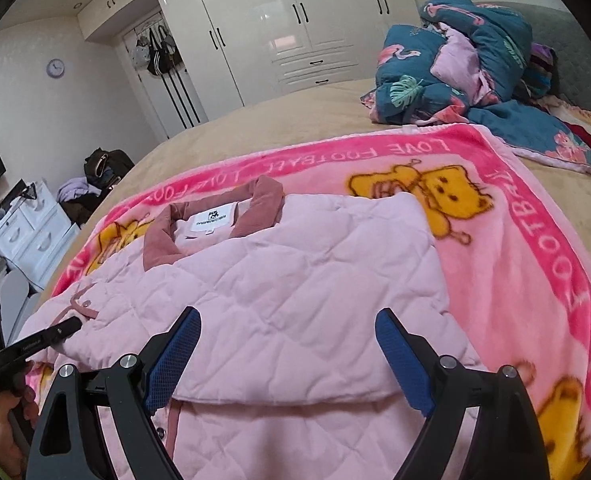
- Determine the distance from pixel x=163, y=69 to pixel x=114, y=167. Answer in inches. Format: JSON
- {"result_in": 60.1}
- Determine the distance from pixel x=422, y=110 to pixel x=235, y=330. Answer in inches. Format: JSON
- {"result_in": 25.8}
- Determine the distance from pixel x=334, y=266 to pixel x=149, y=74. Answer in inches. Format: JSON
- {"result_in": 135.3}
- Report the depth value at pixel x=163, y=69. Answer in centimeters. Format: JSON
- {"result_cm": 211.4}
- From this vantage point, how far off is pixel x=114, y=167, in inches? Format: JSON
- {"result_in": 63.9}
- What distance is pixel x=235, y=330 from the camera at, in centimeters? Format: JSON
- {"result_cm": 18.1}
